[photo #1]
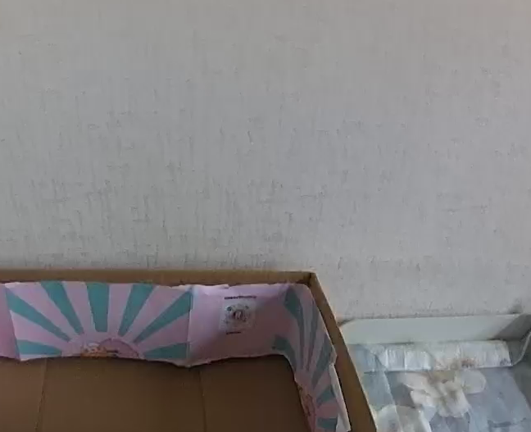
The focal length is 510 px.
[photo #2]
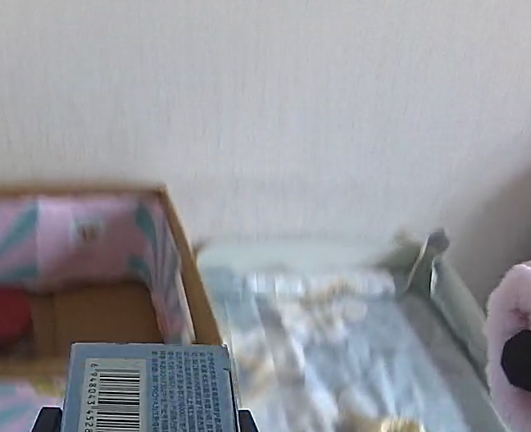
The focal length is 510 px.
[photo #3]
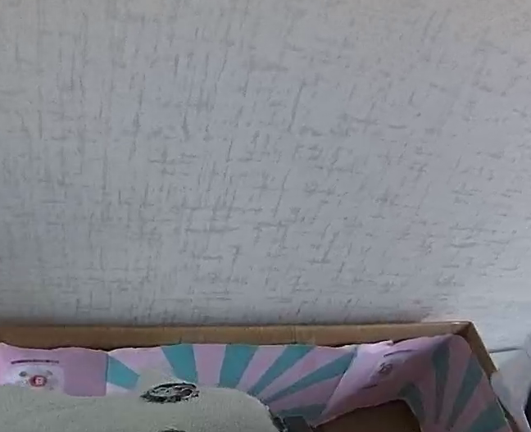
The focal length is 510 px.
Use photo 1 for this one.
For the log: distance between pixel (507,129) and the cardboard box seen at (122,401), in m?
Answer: 0.373 metres
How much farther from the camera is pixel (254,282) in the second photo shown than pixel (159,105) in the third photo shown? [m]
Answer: 0.273 metres
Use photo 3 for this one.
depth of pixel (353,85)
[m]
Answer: 0.191 metres
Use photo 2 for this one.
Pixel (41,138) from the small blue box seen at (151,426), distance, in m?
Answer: 0.282 metres
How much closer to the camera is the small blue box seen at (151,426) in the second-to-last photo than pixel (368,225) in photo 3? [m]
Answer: 0.156 metres
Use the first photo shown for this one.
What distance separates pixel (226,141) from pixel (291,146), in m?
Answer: 0.043 metres
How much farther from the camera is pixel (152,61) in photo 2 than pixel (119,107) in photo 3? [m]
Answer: 0.169 metres
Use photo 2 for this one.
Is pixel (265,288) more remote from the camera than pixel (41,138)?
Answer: Yes
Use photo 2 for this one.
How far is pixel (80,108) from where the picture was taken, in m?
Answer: 0.323 metres
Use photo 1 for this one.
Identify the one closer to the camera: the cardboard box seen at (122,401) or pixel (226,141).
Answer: Pixel (226,141)
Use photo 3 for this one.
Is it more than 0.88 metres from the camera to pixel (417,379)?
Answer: No
